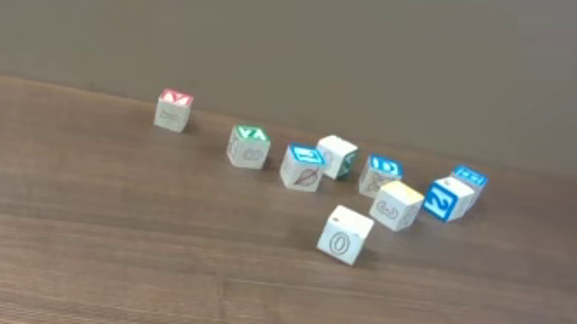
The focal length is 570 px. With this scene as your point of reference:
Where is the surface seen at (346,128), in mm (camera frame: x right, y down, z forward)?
(63, -39, 678)

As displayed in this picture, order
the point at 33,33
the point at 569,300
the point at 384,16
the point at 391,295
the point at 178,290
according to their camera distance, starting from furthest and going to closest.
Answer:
the point at 384,16
the point at 33,33
the point at 569,300
the point at 391,295
the point at 178,290

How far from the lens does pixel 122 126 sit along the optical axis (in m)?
0.54

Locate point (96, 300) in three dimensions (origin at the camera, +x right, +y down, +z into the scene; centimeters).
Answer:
(-11.7, 8.5, 33.1)

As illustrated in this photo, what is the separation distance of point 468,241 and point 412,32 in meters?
0.23

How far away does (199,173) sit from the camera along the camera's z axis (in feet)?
1.66

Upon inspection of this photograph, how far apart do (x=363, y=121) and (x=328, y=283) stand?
292 mm

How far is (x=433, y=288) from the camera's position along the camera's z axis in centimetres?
45.8

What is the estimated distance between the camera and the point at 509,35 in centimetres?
65.2

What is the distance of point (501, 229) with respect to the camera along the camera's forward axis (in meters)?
0.58

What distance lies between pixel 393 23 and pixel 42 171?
390 millimetres

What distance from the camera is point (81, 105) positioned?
21.93 inches

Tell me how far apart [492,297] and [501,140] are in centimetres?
29.3

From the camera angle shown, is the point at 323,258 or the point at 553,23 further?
the point at 553,23

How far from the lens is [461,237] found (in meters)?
0.55

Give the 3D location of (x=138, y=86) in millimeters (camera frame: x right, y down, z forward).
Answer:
(-165, -84, 609)

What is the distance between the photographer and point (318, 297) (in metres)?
0.40

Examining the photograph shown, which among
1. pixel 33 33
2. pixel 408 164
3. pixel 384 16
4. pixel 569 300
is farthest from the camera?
pixel 408 164

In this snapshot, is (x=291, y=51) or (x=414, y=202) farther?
(x=291, y=51)

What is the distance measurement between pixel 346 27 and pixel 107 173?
0.990 ft

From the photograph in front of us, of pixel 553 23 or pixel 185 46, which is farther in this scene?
pixel 553 23

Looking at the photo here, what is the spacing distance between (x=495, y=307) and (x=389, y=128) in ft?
0.90

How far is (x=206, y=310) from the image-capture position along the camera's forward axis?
355 mm
